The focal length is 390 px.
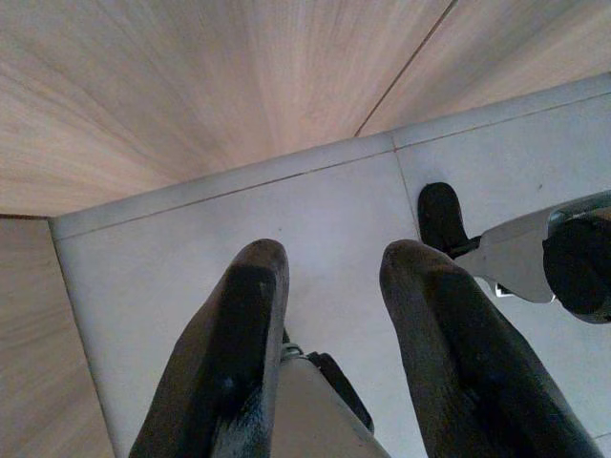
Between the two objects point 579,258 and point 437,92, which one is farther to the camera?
point 437,92

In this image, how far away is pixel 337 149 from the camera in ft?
2.084

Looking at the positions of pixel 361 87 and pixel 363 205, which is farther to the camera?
pixel 363 205

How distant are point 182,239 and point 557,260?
0.504 m

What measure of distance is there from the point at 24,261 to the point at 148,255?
6.34 inches

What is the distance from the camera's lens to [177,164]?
489mm

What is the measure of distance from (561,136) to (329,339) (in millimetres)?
530

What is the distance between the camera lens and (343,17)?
22.3cm

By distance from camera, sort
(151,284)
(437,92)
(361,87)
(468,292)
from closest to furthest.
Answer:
(468,292)
(361,87)
(437,92)
(151,284)

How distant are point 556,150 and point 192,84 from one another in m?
0.651

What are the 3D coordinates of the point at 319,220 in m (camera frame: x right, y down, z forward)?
(0.019, -0.011, 0.637)

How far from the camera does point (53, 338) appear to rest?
21.01 inches

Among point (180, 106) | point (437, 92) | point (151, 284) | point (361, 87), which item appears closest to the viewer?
point (180, 106)

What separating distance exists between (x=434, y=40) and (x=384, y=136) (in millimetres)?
350

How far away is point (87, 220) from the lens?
1.984 ft

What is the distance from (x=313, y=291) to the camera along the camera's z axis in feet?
2.098

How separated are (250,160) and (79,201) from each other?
24.6cm

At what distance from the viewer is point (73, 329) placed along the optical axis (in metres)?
0.584

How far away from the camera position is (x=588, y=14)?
33.4cm

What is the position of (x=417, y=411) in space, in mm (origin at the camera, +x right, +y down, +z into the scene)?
(24, 40, 84)

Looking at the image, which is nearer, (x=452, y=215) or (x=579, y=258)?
(x=579, y=258)

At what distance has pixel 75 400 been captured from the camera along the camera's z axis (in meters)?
0.544

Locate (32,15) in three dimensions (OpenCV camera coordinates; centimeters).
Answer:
(-11.1, -8.5, 15.6)
